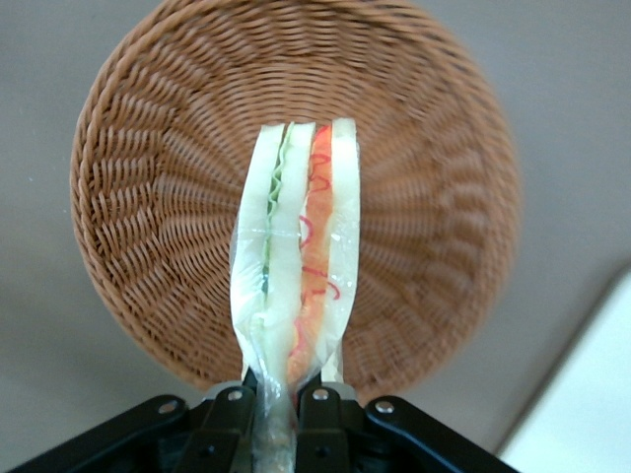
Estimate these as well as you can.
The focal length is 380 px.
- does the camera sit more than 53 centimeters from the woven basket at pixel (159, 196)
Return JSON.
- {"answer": false}
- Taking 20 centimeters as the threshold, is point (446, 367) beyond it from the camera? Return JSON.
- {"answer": true}
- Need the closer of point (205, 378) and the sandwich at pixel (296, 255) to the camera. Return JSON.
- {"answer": "sandwich at pixel (296, 255)"}
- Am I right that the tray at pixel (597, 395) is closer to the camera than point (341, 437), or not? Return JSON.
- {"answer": false}
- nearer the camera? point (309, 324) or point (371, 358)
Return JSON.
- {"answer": "point (309, 324)"}
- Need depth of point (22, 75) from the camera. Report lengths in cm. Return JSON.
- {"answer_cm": 28.9}
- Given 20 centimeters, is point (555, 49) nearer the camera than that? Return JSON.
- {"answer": false}
